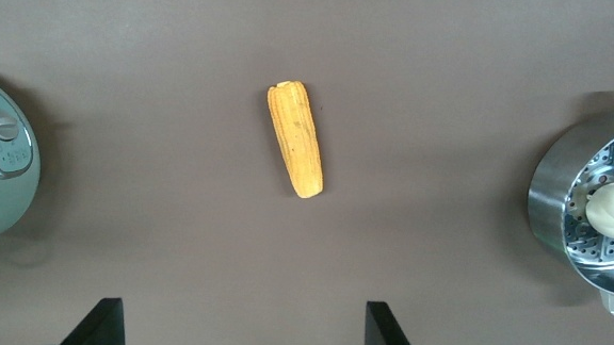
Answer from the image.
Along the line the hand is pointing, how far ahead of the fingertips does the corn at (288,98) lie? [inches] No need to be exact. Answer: around 14 inches
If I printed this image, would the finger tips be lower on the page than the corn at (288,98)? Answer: yes
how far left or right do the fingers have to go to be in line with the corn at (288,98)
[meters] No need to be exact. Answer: 0.03 meters to the right
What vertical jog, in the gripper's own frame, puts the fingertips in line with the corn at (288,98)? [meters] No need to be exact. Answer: 0.10 meters up
